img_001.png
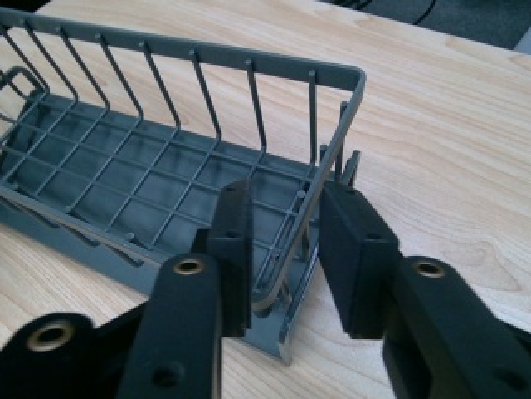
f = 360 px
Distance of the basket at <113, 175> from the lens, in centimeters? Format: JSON {"estimate_cm": 22.5}
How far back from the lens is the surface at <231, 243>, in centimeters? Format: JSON {"estimate_cm": 7.5}
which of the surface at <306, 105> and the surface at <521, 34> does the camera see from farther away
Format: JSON {"estimate": "surface at <521, 34>"}
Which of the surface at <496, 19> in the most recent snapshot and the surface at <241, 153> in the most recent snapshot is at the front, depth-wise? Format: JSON {"estimate": "surface at <241, 153> in the most recent snapshot"}
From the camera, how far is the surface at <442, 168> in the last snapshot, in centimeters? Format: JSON {"estimate_cm": 22.2}
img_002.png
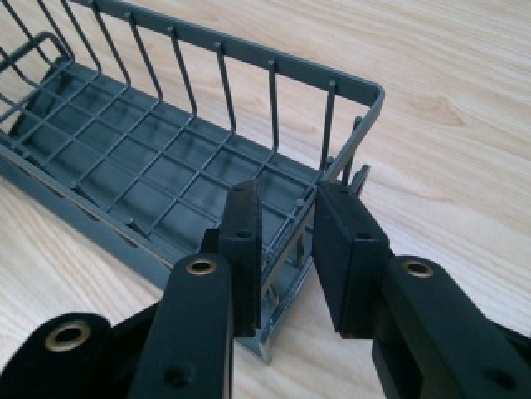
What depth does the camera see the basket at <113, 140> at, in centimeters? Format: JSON {"estimate_cm": 23.9}
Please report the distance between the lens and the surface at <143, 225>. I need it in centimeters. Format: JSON {"estimate_cm": 21.0}
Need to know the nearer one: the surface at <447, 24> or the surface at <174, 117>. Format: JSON {"estimate": "surface at <174, 117>"}
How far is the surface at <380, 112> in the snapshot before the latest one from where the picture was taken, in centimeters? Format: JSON {"estimate_cm": 25.0}
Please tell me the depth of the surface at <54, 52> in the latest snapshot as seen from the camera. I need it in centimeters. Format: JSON {"estimate_cm": 33.1}
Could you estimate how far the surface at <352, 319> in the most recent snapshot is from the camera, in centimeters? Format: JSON {"estimate_cm": 8.0}
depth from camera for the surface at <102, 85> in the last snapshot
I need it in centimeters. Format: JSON {"estimate_cm": 25.9}
